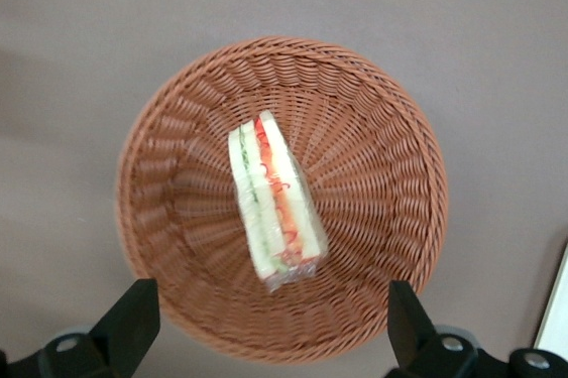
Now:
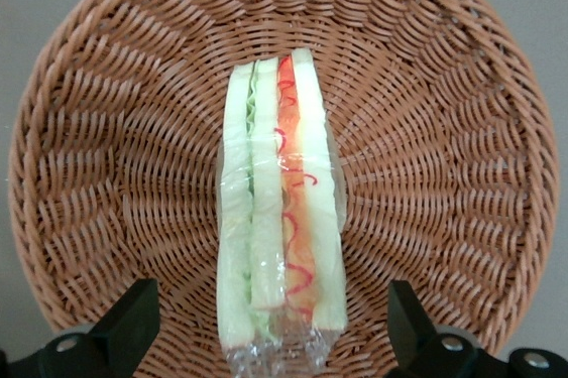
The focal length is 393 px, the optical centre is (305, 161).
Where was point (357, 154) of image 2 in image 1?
[318, 162]
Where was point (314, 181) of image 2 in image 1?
[288, 186]
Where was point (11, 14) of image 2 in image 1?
[87, 139]
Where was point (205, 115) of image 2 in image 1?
[220, 166]
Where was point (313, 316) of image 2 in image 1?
[302, 252]
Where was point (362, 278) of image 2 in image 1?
[347, 240]
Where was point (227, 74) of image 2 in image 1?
[226, 137]
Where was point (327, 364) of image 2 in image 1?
[341, 301]
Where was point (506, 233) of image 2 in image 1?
[420, 184]
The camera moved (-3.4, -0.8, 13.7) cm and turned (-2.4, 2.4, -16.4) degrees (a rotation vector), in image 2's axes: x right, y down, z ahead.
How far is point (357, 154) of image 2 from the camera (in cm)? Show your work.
Same point in image 1: (318, 162)
Lens distortion: small
Corrected for the turn = (318, 162) rotated by (2.4, -2.4, 16.4) degrees = (303, 147)
Disparity in x = 303 - 357 = -54 px
Pixels from centre = 303 - 305 = -2 px
Depth = (focal length * move right - pixels from centre * move ahead) / disparity = (393 * (-3.4) - (-2) * 13.7) / (-54) = (-1336.2 - (-27.4)) / (-54) = -1308.8 / (-54) = 24.2 cm
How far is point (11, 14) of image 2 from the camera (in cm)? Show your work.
Same point in image 1: (87, 139)
Lens distortion: small
Corrected for the turn = (87, 139) rotated by (2.4, -2.4, 16.4) degrees = (82, 57)
Disparity in x = 82 - 11 = 71 px
Pixels from centre = 82 - 305 = -223 px
Depth = (focal length * move right - pixels from centre * move ahead) / disparity = (393 * (-3.4) - (-223) * 13.7) / 71 = (-1336.2 - (-3055.1)) / 71 = 1718.9 / 71 = 24.2 cm
